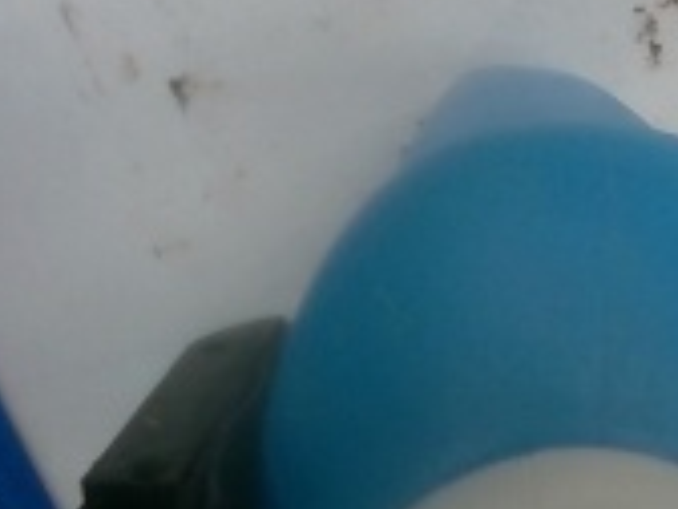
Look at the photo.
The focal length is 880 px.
Q: 40 millimeters: is the point at (562, 345) farther than that from the camera?
A: Yes.
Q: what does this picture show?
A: a blurry close-up of a rounded blue object beside a dark angular one, against a dirty white surface.
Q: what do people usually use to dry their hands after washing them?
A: a towel
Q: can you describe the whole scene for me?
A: a large, smooth blue rounded object fills much of the right side, with a pale curved shape at its bottom edge and a paler blue part sticking out at the top. next to it on the left is a dark, angular object, and a bit of bright blue shows in the bottom left corner. everything is set against a whitish, slightly dirty background, and the picture is blurry.
Q: Guess how far pixel (199, 30) is from the lens. Answer in mm.
A: Around 227 millimeters.
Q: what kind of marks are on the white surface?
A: small dark specks and smudges
